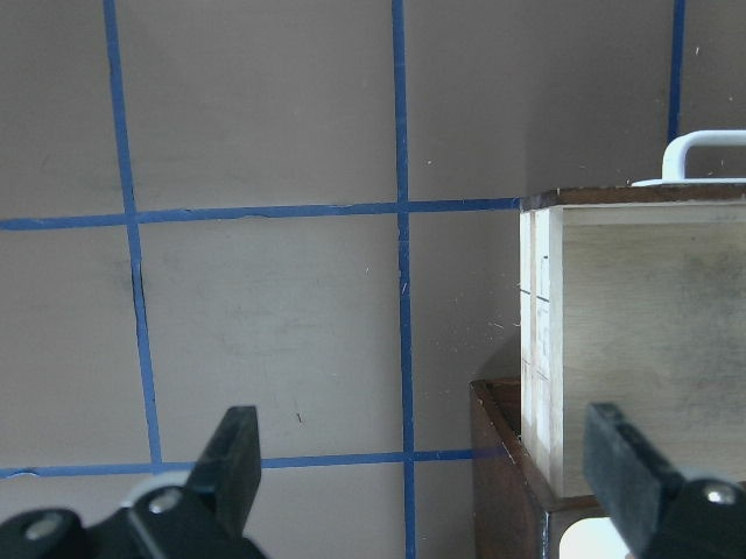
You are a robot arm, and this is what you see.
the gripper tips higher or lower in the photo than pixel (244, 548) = higher
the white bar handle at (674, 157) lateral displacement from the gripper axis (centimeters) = right: 16.5
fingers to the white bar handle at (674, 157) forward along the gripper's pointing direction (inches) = 8.0
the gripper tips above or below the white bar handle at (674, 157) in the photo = below
